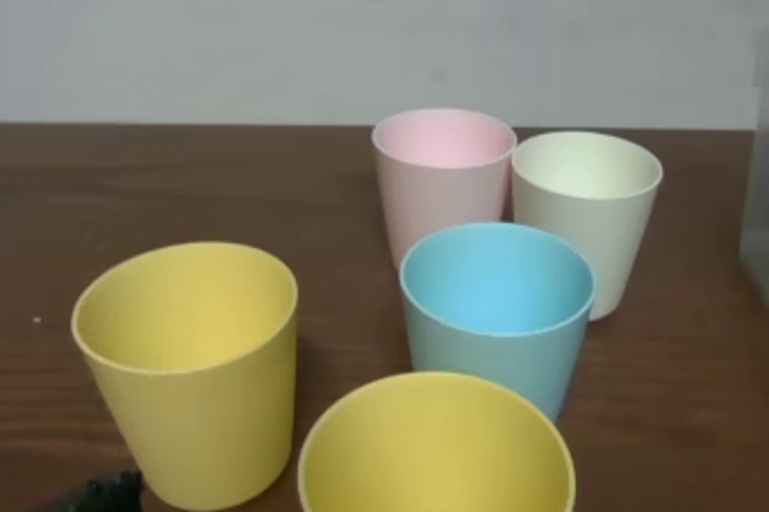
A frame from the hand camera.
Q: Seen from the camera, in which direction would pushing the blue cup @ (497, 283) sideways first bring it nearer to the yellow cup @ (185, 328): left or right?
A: Left.
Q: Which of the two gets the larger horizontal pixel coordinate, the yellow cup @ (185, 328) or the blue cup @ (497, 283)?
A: The blue cup.
